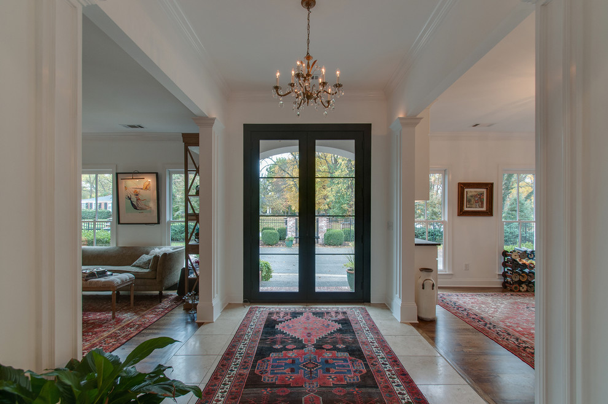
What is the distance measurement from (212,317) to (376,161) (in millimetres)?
2891

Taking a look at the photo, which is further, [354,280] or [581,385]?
[354,280]

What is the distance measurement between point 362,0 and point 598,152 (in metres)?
1.89

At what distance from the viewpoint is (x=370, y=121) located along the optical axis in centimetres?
413

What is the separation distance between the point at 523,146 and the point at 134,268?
7.09 m

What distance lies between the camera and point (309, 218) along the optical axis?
4.11m

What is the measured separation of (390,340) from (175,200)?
4.53 metres

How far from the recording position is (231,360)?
2.56 metres

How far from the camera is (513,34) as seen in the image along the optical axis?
8.01 ft

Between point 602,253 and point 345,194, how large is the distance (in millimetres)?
3110

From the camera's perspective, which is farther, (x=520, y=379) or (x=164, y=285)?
(x=164, y=285)

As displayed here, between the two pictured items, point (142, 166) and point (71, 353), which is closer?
point (71, 353)

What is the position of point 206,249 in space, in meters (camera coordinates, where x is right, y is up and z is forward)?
(-1.14, -0.56, 3.46)

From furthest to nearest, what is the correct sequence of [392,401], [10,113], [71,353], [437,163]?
[437,163] → [392,401] → [71,353] → [10,113]

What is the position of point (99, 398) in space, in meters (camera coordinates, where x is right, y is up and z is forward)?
(-0.70, -0.67, 1.00)

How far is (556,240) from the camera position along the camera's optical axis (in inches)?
49.1

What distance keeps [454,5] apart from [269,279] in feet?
11.7

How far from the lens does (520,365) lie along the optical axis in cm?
254

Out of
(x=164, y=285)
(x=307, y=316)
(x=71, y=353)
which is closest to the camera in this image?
(x=71, y=353)

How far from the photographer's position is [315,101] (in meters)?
2.58

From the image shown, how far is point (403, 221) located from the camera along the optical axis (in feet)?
11.3

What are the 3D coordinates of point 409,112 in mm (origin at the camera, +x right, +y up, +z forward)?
(1182, 1003, 3318)

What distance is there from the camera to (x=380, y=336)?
3.05 m
